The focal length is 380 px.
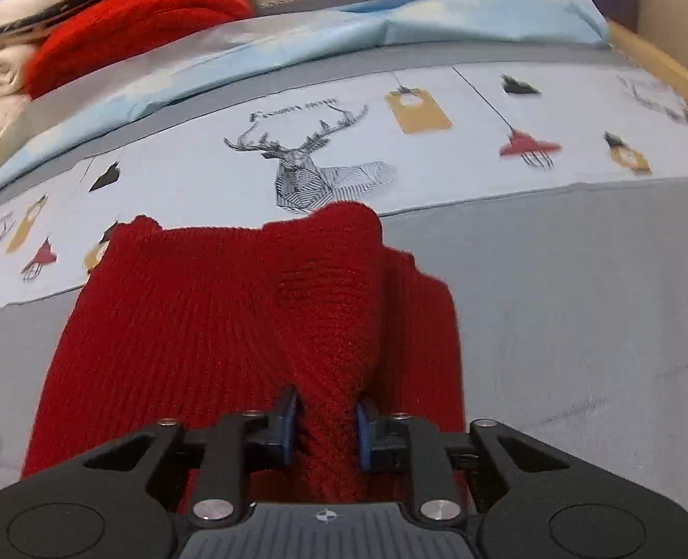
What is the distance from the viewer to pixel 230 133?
491 mm

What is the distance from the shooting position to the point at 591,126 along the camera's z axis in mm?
394

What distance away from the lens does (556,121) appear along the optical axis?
1.330 feet

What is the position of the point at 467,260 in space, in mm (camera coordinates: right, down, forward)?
(97, -16, 293)

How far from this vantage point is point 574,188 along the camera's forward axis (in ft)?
1.076

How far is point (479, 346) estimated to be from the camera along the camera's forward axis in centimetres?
24.7

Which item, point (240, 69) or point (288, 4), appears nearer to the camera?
point (240, 69)

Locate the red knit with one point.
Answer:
(228, 322)

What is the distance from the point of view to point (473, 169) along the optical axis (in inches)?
14.28

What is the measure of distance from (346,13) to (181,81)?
0.392m

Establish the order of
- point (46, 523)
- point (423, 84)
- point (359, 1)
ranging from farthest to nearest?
point (359, 1) > point (423, 84) > point (46, 523)

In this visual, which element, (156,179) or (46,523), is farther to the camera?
(156,179)

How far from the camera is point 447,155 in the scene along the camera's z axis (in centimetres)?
38.1

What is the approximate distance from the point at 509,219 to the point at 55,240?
553mm

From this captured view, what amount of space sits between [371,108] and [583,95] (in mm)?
328

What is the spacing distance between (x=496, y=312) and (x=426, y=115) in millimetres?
288

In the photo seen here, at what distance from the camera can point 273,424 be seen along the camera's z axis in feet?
0.320

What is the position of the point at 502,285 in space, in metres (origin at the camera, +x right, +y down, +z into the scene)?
(0.120, 0.003, 0.274)
